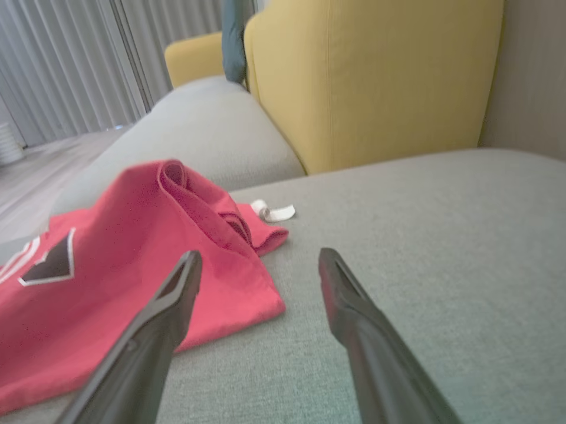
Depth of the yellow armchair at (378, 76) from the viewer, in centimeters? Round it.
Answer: It's roughly 47 cm from the lens.
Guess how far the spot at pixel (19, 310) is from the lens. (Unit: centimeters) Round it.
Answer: That's 17 cm.
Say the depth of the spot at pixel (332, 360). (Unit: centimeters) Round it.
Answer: That's 16 cm.
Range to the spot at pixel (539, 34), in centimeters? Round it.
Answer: It's 45 cm away.
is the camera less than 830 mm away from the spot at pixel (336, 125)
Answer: yes
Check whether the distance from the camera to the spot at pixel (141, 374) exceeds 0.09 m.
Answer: no
